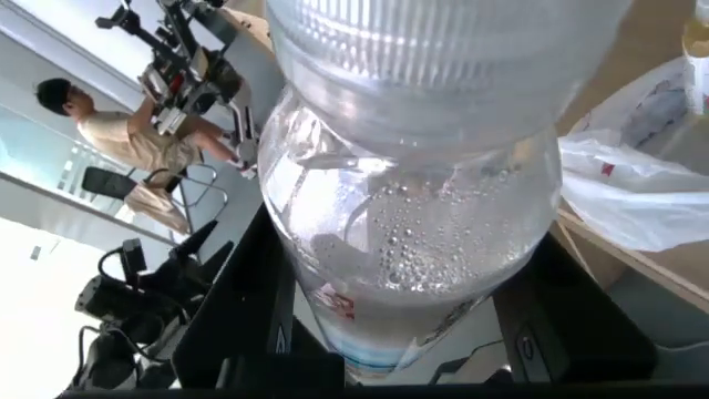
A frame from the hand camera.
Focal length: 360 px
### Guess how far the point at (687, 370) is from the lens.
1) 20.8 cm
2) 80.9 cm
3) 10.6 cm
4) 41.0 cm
2

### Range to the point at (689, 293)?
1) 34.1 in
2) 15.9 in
2

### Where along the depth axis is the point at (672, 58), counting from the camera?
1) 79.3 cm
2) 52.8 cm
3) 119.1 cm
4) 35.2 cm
2

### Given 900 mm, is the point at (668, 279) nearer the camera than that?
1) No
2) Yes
2

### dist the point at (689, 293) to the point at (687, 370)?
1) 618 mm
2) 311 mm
1

